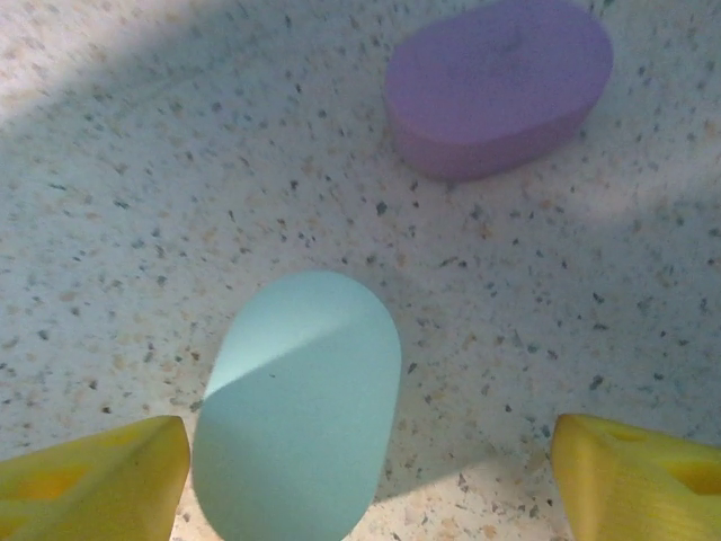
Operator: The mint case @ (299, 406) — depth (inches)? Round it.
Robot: approx. 4 inches
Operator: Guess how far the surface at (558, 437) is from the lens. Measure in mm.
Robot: approx. 91 millimeters
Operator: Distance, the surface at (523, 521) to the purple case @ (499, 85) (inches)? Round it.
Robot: approx. 4 inches
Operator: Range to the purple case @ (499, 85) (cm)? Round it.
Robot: approx. 11 centimeters
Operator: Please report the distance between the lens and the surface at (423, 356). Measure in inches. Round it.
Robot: approx. 5 inches
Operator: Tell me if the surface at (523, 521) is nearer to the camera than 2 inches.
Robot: nope
